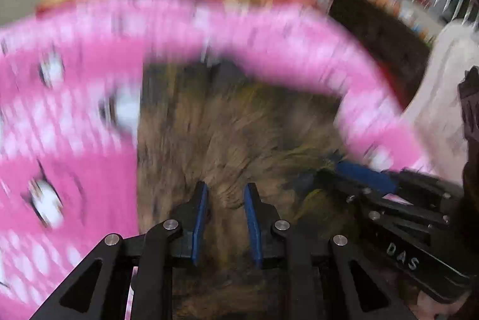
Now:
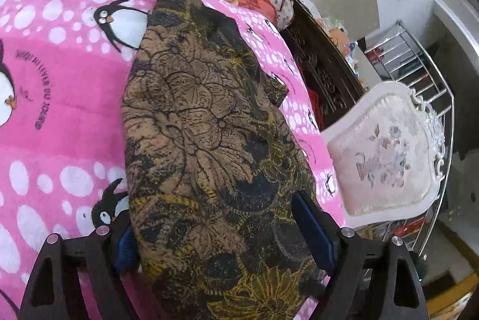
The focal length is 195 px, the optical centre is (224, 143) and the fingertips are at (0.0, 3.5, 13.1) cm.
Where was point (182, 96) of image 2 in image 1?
[191, 165]
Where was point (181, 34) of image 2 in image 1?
[172, 102]
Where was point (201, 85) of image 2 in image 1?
[211, 143]
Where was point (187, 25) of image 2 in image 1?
[175, 91]
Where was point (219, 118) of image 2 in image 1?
[239, 169]
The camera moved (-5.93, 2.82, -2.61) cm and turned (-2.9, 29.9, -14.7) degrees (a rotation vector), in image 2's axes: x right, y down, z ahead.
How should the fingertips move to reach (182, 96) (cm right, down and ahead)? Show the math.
Match in image 1: (191, 165)
Lens distortion: small
Without the rotation = (191, 165) rotated by (2.9, -29.9, 14.7) degrees = (60, 132)
Disparity in x = 60 - 182 = -122 px
Pixels from centre = 60 - 224 = -164 px
Depth = (focal length * move right - pixels from centre * move ahead) / disparity = (195 * (-5.93) - (-164) * (-2.61)) / (-122) = (-1156.35 - 428.04) / (-122) = -1584.39 / (-122) = 13.0 cm
Right of the camera = (x - centre x) * depth / focal length = (182 - 224) * 13.0 / 195 = -2.8 cm
Down from the camera = (y - centre y) * depth / focal length = (96 - 143) * 13.0 / 195 = -3.1 cm
From the fingertips = (right, down, depth) - fingertips = (-2.8, -3.1, 13.0) - (0.0, 3.5, 13.1) = (-2.8, -6.6, -0.1) cm
Between the fingers? no
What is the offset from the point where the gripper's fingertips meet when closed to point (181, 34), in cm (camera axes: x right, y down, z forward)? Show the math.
Match in image 1: (172, 102)
Lens distortion: large, but it mostly cancels out here
Without the rotation = (172, 102) rotated by (2.9, -29.9, 14.7) degrees = (51, 43)
Disparity in x = 51 - 181 = -130 px
Pixels from centre = 51 - 224 = -173 px
Depth = (focal length * move right - pixels from centre * move ahead) / disparity = (195 * (-5.93) - (-173) * (-2.61)) / (-130) = (-1156.35 - 451.53) / (-130) = -1607.88 / (-130) = 12.4 cm
Right of the camera ~ -3.2 cm
Down from the camera ~ -7.9 cm
From the fingertips = (right, down, depth) - fingertips = (-3.2, -7.9, 12.4) - (0.0, 3.5, 13.1) = (-3.2, -11.4, -0.7) cm
Between the fingers? no
